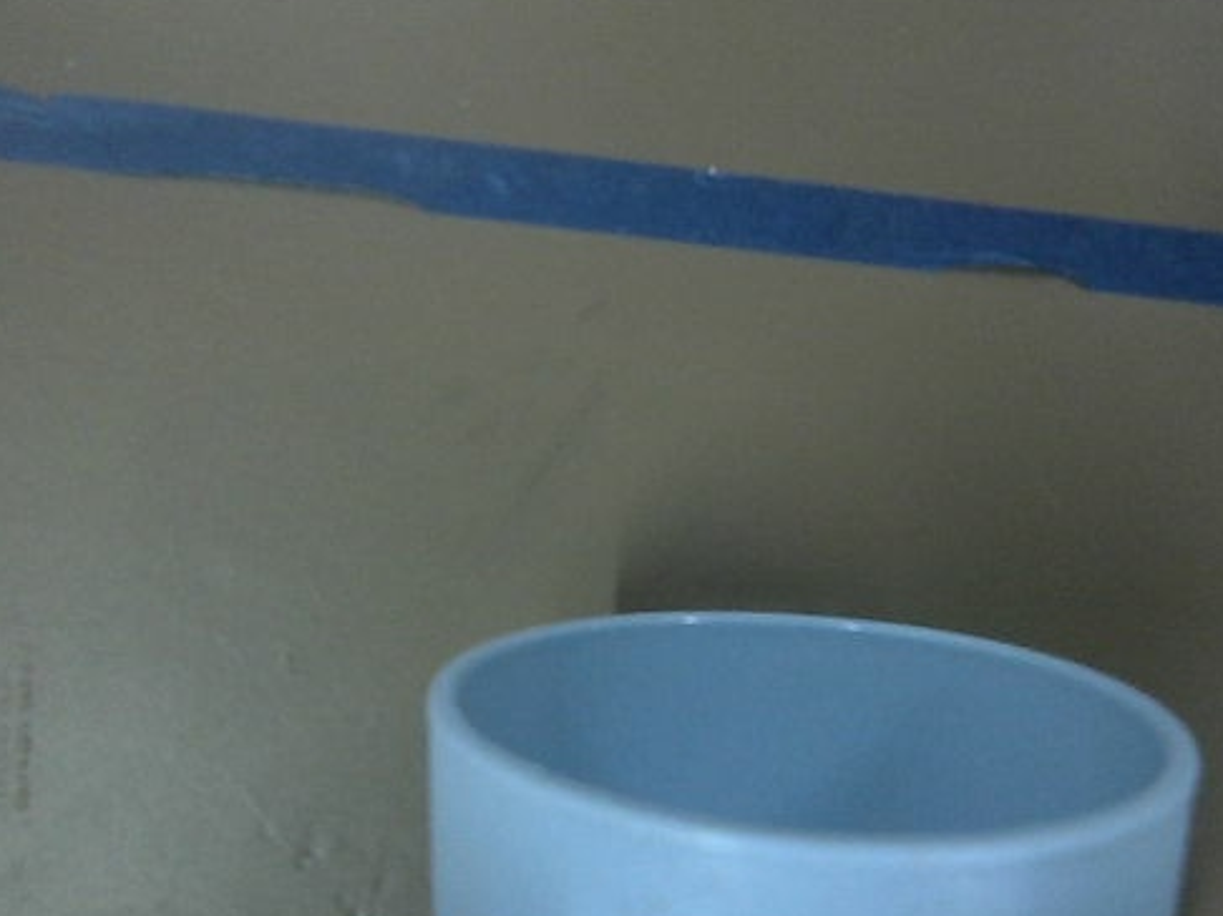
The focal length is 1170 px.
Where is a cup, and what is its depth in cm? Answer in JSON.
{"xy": [791, 884], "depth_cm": 9.9}
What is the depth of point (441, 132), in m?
0.157
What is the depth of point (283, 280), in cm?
15.8
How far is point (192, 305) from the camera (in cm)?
15.7
